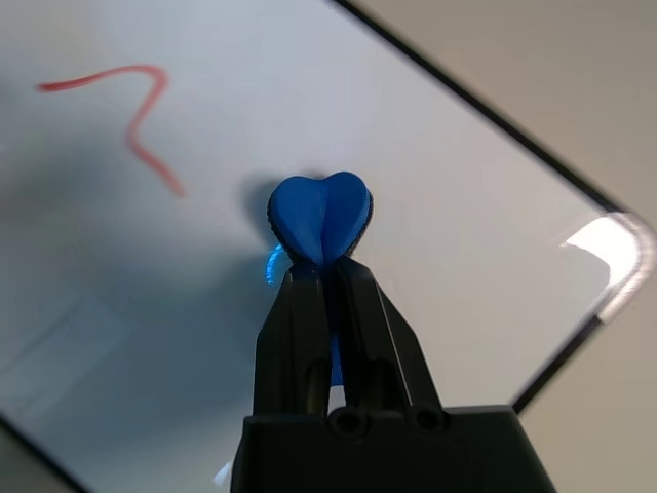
Input: The eraser @ <319, 216> vs point <517, 135>: is the first one farther from the camera?
Output: no
Input: How far away from the viewer does point <189, 311> sit, in cm? Roughly is fine.
Output: 18
Input: Range to point <447, 311>, in cm? Roughly is fine.
Output: 19
